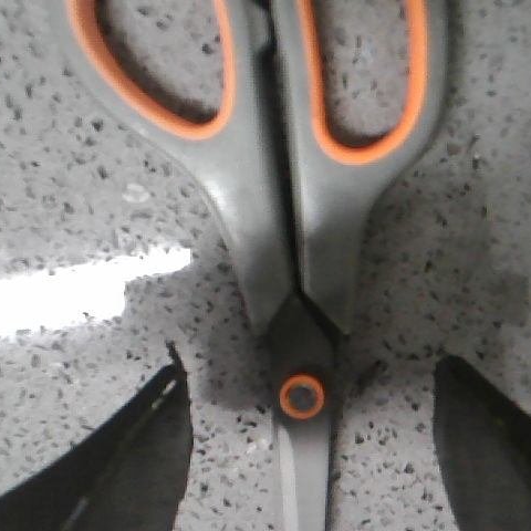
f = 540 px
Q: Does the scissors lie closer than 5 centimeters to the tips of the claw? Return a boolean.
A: true
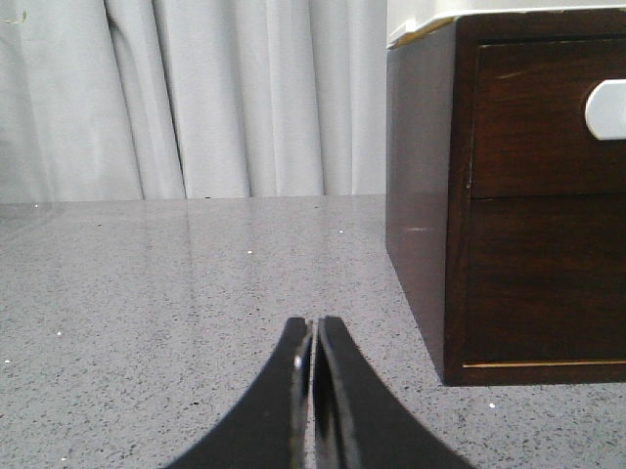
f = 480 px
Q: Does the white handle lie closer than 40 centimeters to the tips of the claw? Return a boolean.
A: true
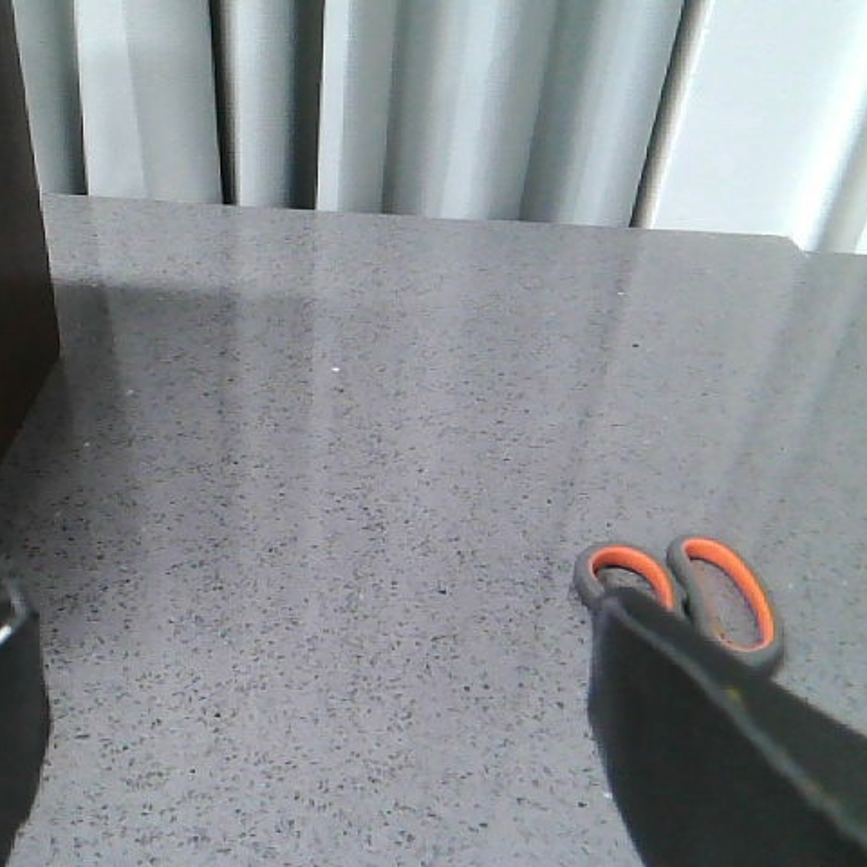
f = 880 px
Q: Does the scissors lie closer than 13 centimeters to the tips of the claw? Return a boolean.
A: false
